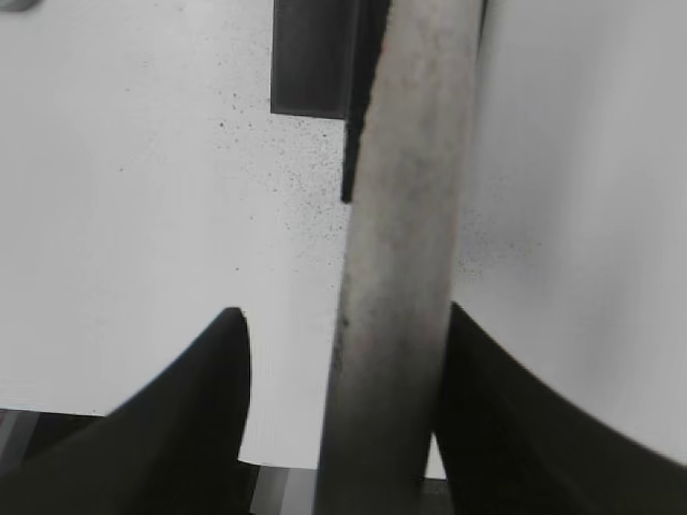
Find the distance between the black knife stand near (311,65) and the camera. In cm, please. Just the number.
20.0

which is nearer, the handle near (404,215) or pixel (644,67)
handle near (404,215)

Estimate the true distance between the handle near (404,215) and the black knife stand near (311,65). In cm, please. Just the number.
14.2

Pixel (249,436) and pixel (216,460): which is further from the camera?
pixel (249,436)

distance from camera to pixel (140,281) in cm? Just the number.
23.9

